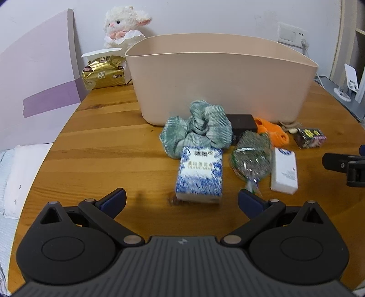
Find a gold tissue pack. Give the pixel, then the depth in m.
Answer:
[104,73], 0.379 m

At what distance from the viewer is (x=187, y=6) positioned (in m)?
0.435

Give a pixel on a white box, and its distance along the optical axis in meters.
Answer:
(284, 170), 0.178 meters

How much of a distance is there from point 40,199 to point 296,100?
16.22 inches

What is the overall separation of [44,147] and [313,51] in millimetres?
1357

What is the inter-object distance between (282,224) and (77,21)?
2.521 ft

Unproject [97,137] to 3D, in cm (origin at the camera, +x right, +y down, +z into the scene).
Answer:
(-14.4, -1.9, 26.1)

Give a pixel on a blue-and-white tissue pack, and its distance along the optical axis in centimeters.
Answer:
(200, 175), 17.3 centimeters

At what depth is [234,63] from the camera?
0.588 ft

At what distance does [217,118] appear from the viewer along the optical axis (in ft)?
0.613

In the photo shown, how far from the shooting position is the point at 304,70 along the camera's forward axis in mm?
174

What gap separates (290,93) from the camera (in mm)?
205

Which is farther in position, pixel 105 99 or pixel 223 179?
pixel 105 99

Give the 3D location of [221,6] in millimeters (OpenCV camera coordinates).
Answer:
(134, -501, 434)

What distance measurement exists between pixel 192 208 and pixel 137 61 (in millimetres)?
183

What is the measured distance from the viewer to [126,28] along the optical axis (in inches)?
15.61

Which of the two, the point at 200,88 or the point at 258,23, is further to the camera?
the point at 258,23

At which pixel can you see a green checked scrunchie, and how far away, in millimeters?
(199, 130), 215 millimeters

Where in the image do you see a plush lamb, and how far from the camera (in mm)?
(123, 25), 386 mm

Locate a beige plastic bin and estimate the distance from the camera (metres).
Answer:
(219,75), 0.193 metres

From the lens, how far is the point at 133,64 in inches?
7.53

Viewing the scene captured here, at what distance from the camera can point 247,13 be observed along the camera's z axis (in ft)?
1.457

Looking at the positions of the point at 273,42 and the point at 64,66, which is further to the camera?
the point at 64,66
